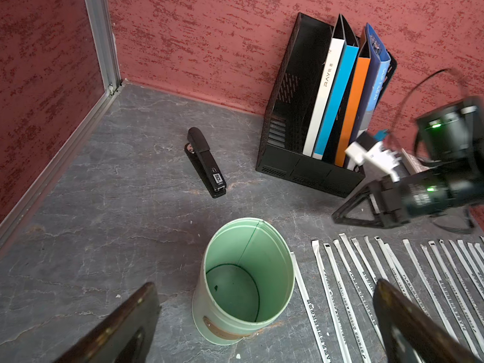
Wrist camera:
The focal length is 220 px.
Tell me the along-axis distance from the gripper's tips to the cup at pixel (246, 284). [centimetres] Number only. 17
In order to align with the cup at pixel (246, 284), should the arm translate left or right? left
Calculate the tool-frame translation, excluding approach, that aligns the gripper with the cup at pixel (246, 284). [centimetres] left by 3, then down by 23
